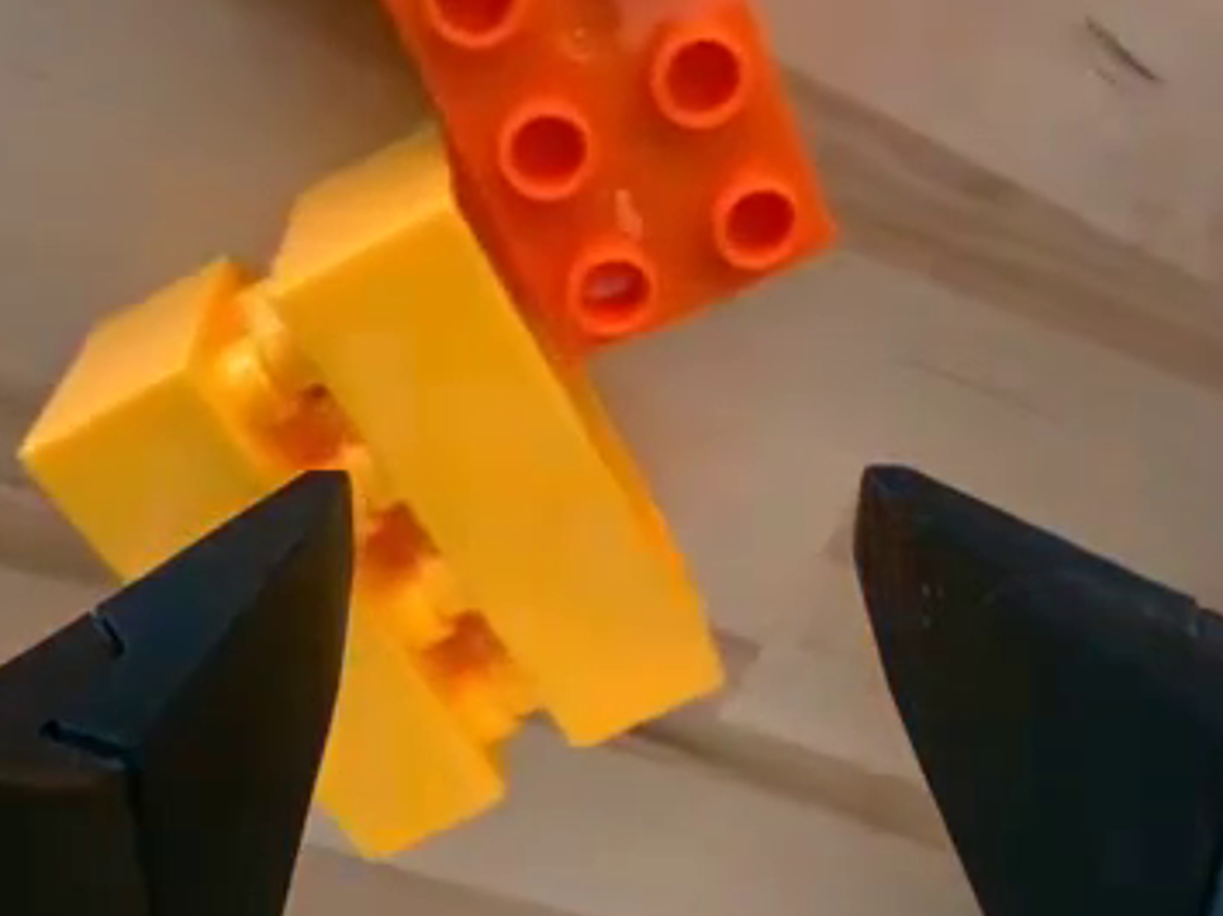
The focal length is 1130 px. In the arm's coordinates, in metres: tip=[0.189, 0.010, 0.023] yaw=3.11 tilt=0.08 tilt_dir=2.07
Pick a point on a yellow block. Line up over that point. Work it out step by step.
Yellow block: at (412, 502)
Going straight down, the gripper lands at: (632, 518)
Gap right in the picture ≈ -0.022 m
Gap up in the picture ≈ 0.002 m
Picture right, in the arm's axes = (cos(yaw), sin(yaw)) = (cos(3.11), sin(3.11)) = (-1.000, 0.032)
Picture up, in the arm's axes = (-sin(yaw), cos(yaw)) = (-0.032, -1.000)
Move = gap right × picture right + gap up × picture up = -0.022 × (-1.000, 0.032) + 0.002 × (-0.032, -1.000) = (0.022, -0.003) m
Target = tip + move = (0.189, 0.010) + (0.022, -0.003) = (0.211, 0.007) m
Distance to move = √(0.022² + (-0.003)²) = 0.022 m
Lined up before moving (within 0.02 m)? 0.022 ≥ 0.02, so no
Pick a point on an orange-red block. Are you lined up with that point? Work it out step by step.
Orange-red block: at (578, 19)
Going straight down, the gripper lands at: (632, 518)
Gap right in the picture ≈ -0.005 m
Gap up in the picture ≈ 0.047 m
Picture right, in the arm's axes = (cos(yaw), sin(yaw)) = (cos(3.11), sin(3.11)) = (-1.000, 0.032)
Picture up, in the arm's axes = (-sin(yaw), cos(yaw)) = (-0.032, -1.000)
Move = gap right × picture right + gap up × picture up = -0.005 × (-1.000, 0.032) + 0.047 × (-0.032, -1.000) = (0.003, -0.047) m
Target = tip + move = (0.189, 0.010) + (0.003, -0.047) = (0.192, -0.037) m
Distance to move = √(0.003² + (-0.047)²) = 0.047 m
Lined up (within 0.02 m)? 0.047 ≥ 0.02, so no
